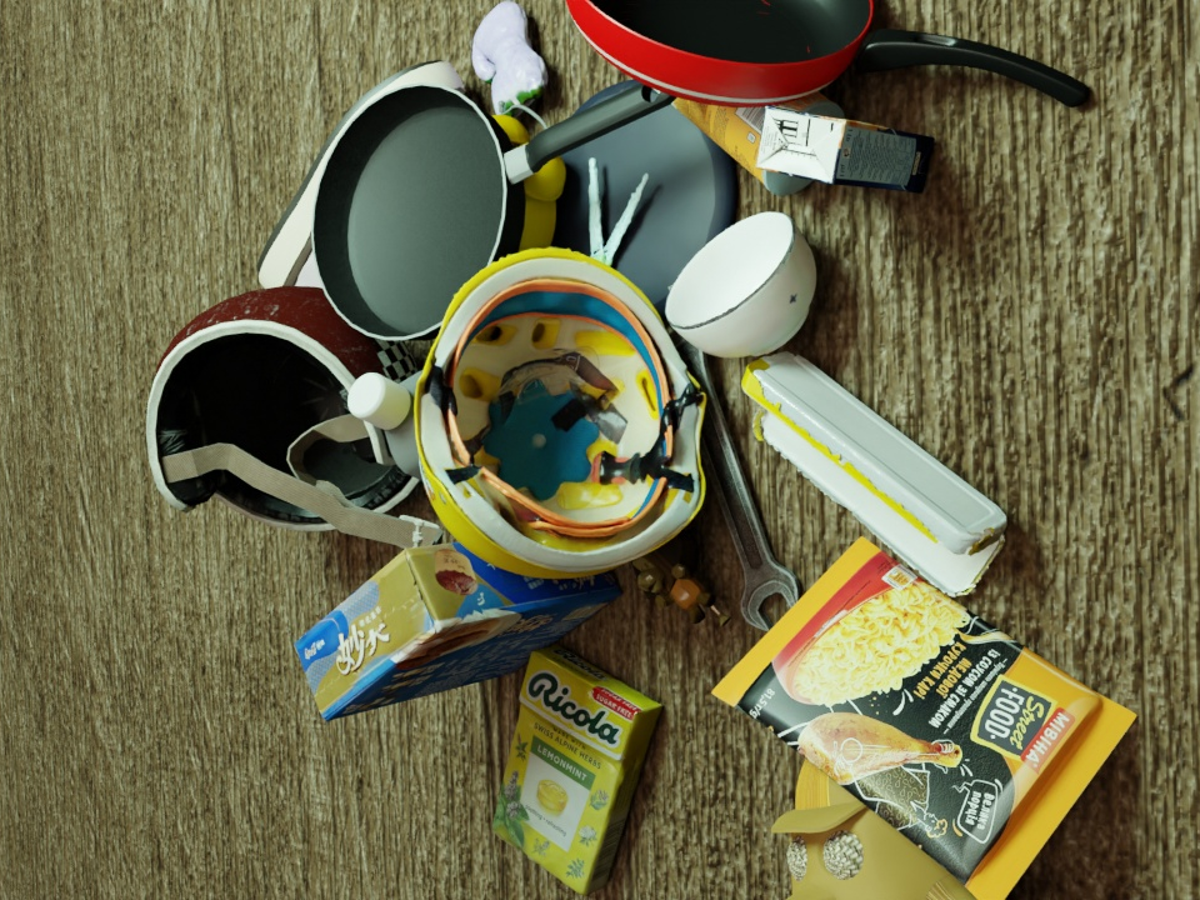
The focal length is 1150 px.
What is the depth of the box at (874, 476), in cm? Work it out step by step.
Endpoints: (742, 374), (990, 564)
Real size: about 21.4 cm
Size in pixels = sqrt((990 - 742)^2 + (564 - 374)^2) = 312 px
Depth = focal length * real size / size in pixels = 1150 * 21.4 / 312 = 78.9 cm
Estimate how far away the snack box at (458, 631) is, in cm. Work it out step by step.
Endpoints: (297, 656), (612, 576)
Real size: about 25.9 cm
Size in pixels = sqrt((612 - 297)^2 + (656 - 576)^2) = 325 px
Depth = focal length * real size / size in pixels = 1150 * 25.9 / 325 = 91.6 cm
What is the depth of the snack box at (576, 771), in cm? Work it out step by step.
Endpoints: (600, 670), (538, 864)
Real size: about 17.2 cm
Size in pixels = sqrt((600 - 538)^2 + (864 - 670)^2) = 204 px
Depth = focal length * real size / size in pixels = 1150 * 17.2 / 204 = 97.0 cm
